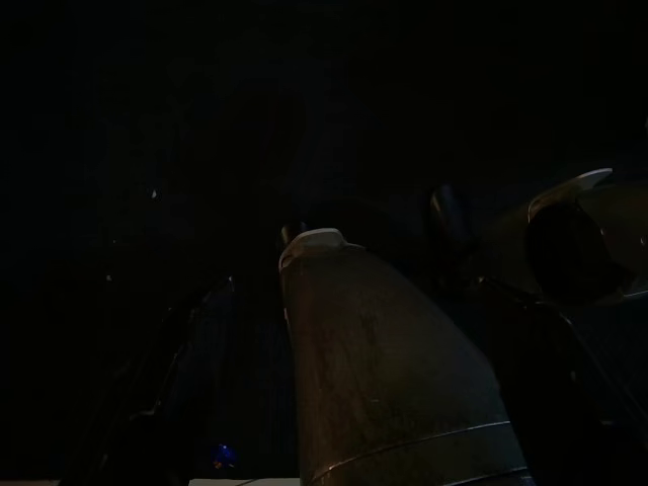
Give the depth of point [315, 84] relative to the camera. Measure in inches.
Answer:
I'd estimate 23.4 in.
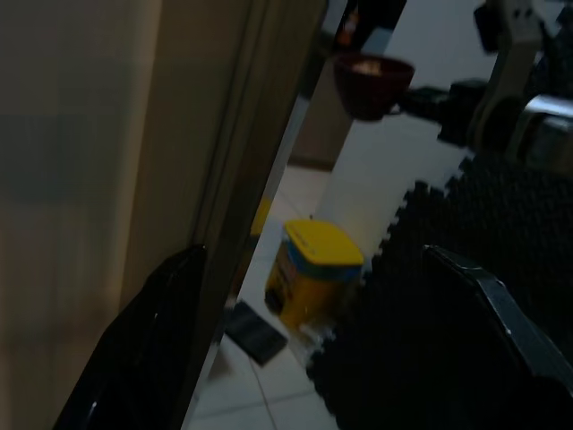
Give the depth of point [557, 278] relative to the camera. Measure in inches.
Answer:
I'd estimate 27.5 in.
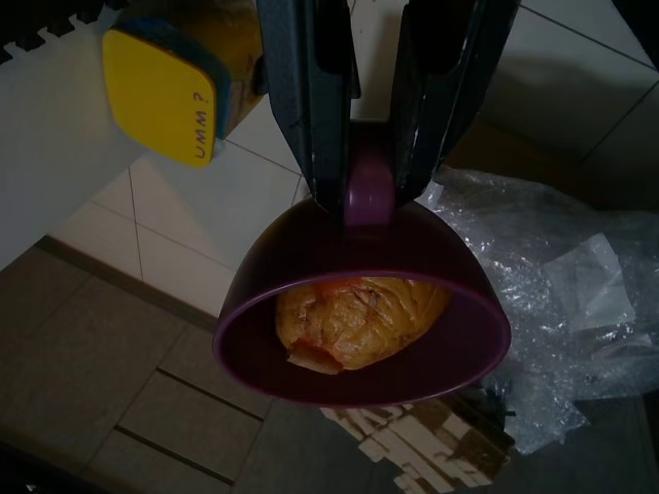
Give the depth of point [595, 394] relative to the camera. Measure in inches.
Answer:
I'd estimate 27.1 in.
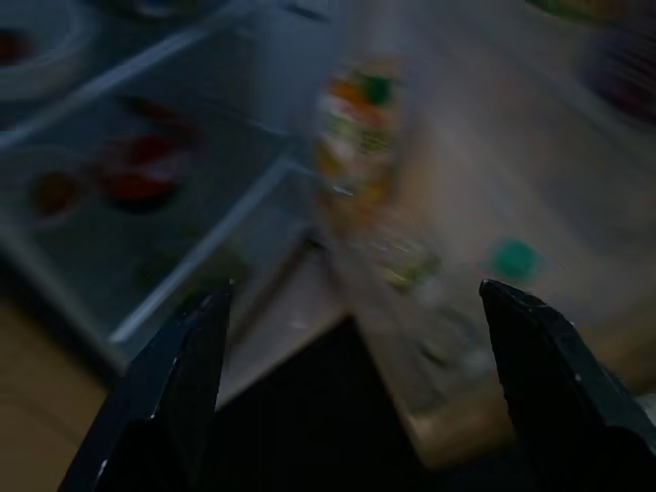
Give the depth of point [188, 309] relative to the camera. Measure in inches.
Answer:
I'd estimate 3.3 in.
